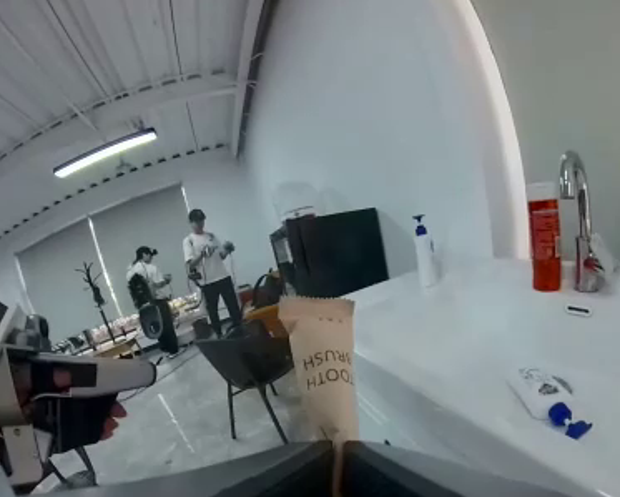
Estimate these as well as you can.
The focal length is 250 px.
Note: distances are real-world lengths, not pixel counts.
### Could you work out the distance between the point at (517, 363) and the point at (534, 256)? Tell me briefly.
Around 0.9 ft, point to point.

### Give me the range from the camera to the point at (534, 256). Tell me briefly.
It's roughly 1.3 ft from the lens.

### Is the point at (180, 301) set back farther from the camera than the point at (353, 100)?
yes

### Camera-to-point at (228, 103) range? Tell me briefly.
9.8 ft or so.

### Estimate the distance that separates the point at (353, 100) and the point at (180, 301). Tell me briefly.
Around 12.3 ft, point to point.

